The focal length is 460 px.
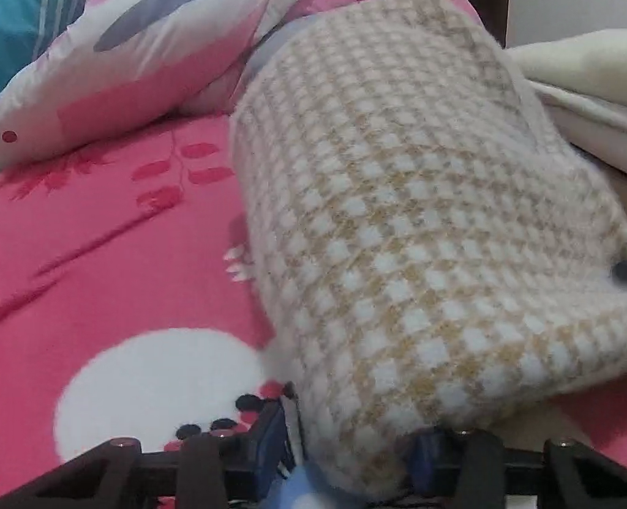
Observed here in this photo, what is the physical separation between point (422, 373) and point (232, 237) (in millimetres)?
229

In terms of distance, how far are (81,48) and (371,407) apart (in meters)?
0.54

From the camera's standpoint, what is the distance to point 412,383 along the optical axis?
0.11 metres

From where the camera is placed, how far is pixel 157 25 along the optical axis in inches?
20.08

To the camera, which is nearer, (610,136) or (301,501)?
(301,501)

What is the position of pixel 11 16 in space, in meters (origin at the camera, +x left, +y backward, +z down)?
(0.418, -0.470, -0.345)

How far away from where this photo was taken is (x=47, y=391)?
19.0cm

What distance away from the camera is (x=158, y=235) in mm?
330

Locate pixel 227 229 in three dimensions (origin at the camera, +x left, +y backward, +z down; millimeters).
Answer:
(63, -334, -19)

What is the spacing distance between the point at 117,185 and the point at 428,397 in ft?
1.36

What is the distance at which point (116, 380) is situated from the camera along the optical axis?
198 mm

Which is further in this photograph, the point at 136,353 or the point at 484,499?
the point at 136,353

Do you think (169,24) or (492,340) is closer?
(492,340)

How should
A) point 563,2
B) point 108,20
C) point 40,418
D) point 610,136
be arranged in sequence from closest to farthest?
point 40,418, point 610,136, point 108,20, point 563,2

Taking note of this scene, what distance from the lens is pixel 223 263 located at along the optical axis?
0.29 metres

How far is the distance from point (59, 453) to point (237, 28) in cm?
56.9

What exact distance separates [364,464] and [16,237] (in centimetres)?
37.7

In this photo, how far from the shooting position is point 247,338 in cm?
22.4

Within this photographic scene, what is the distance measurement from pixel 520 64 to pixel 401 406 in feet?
1.23

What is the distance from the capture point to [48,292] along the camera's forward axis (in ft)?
0.89

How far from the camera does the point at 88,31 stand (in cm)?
45.8

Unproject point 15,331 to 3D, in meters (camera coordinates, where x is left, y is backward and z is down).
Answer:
(0.183, -0.234, 0.041)

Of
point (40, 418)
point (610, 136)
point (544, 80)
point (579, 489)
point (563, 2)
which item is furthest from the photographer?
point (563, 2)
